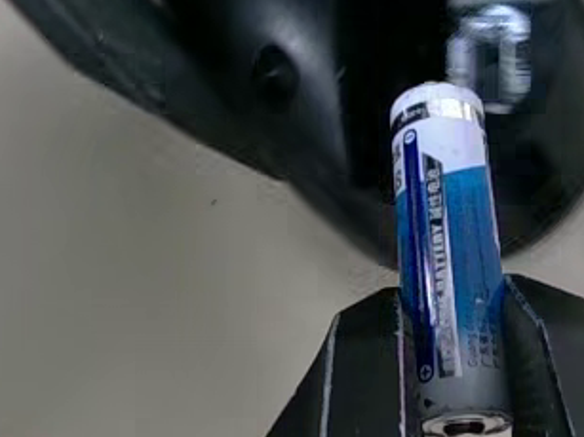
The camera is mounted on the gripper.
I'd like to know the width of the battery. Answer in inches.
0.5
Give me the depth of the battery. Answer in inches.
3.8
